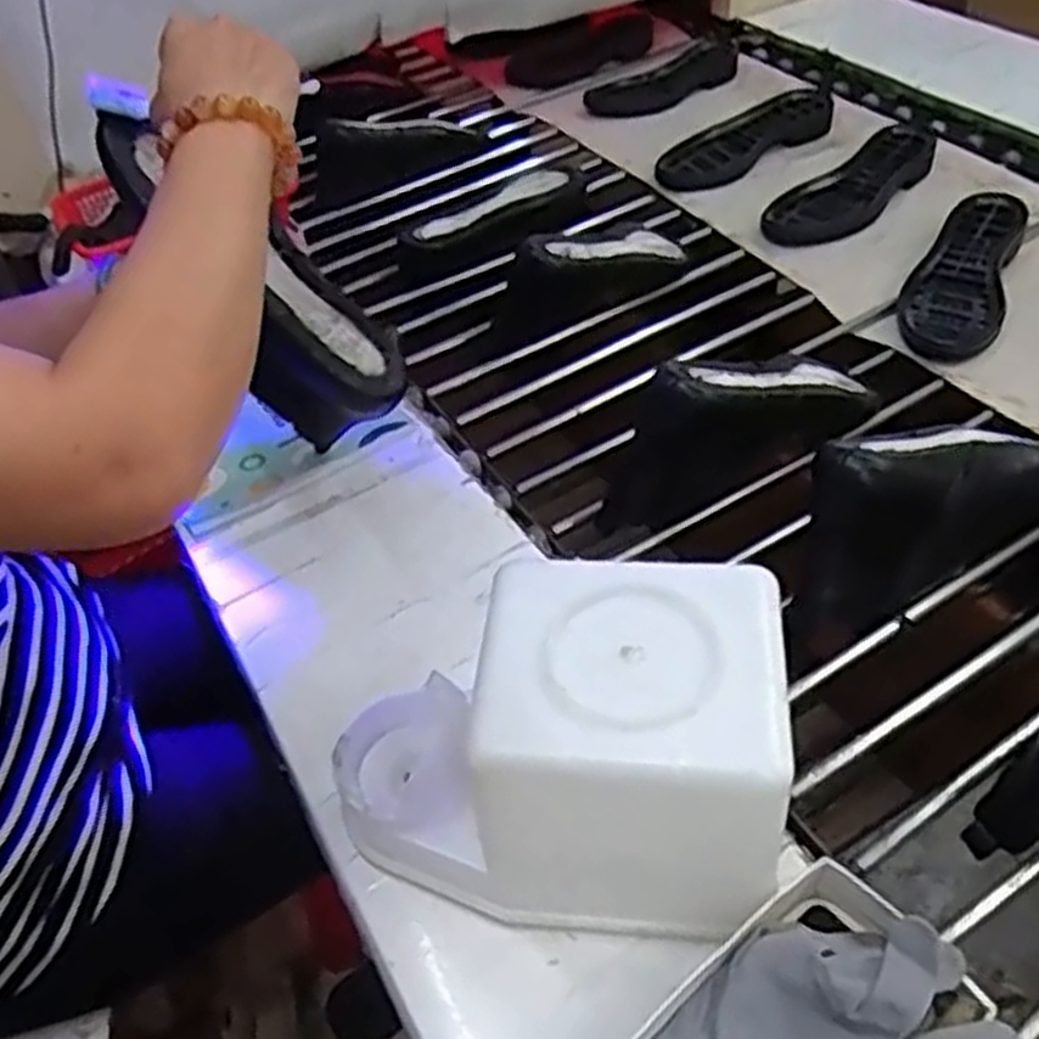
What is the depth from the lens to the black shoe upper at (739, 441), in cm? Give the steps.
Edges: (598, 528), (864, 385)
True size across the line of sight ≈ 24.9 cm
Size in the image = √((864 - 598)² + (528 - 385)²) = 302 px
Focal length ≈ 980 px
Depth = focal length · true size / size in the image = 980 · 24.9 / 302 = 80.8 cm
